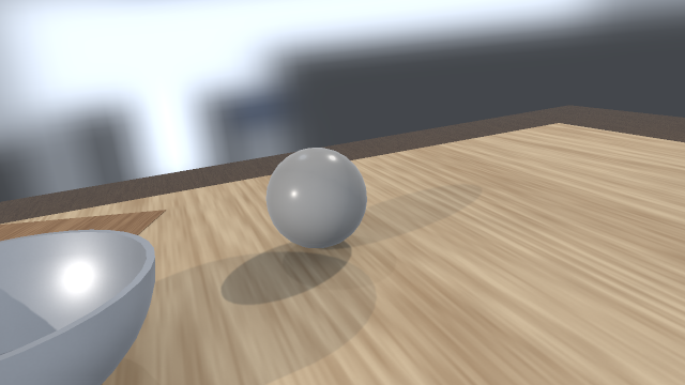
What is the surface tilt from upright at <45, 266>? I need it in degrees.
22

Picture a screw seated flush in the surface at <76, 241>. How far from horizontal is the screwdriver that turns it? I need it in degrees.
11

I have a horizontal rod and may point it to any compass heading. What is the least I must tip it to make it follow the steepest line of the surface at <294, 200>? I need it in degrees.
76

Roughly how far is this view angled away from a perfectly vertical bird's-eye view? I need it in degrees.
74

